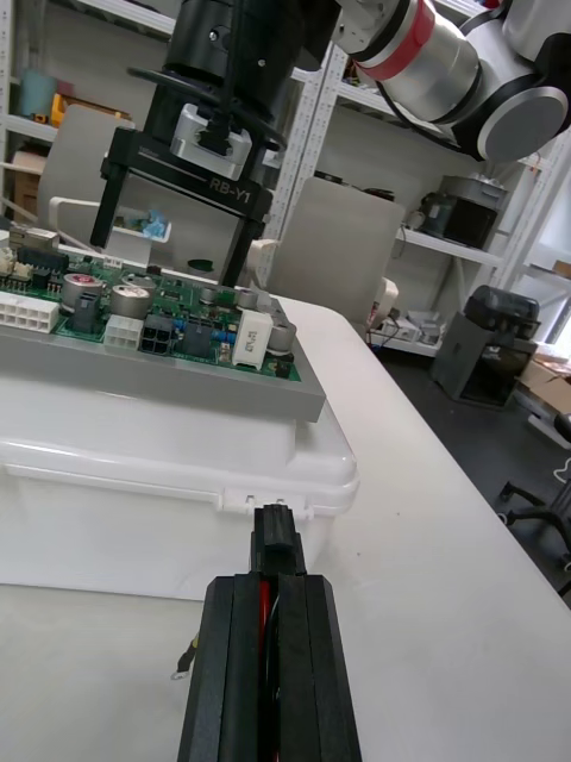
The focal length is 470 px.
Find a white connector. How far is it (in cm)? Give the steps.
Position in the image: (29, 313)
Opposite edges: (24, 329), (30, 297)
Size in pixels = sqrt((30 - 24)^2 + (329 - 297)^2) = 33 px
Actual size: about 1.4 cm
Depth = focal length * actual size / size in pixels = 470 * 1.4 / 33 = 19.9 cm
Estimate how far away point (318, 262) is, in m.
1.83
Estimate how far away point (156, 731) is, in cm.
20.4
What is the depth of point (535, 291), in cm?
304.5
